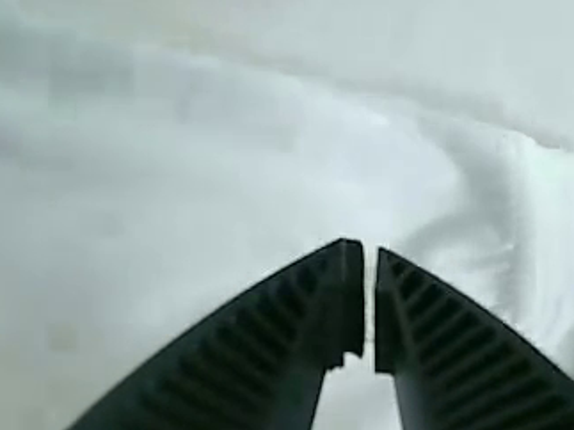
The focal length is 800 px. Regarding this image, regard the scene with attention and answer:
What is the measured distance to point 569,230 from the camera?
219mm

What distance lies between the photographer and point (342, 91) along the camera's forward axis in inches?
8.67

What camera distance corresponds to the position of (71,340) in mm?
234

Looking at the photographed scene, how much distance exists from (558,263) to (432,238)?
0.04 metres

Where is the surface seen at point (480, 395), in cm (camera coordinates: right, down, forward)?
(2.3, 2.2, 9.6)

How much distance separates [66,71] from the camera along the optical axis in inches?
8.91

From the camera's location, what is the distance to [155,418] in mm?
97

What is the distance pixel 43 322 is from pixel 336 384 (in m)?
0.08

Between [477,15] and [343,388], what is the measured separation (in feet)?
0.36

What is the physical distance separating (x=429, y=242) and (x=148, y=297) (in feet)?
0.26

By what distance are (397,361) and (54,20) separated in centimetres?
15.3

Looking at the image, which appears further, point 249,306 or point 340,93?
point 340,93

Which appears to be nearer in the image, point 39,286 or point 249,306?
point 249,306

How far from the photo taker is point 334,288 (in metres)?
0.12

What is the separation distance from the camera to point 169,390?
0.332ft

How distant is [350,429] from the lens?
0.755ft

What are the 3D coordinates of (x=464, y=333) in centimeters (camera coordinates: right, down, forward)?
(2.4, 1.6, 11.0)

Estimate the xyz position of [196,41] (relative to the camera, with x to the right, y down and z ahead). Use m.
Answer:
(-0.025, -0.047, 0.222)

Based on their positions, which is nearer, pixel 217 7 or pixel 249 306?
pixel 249 306

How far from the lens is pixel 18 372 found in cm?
23.6

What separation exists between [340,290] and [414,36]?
0.370 feet
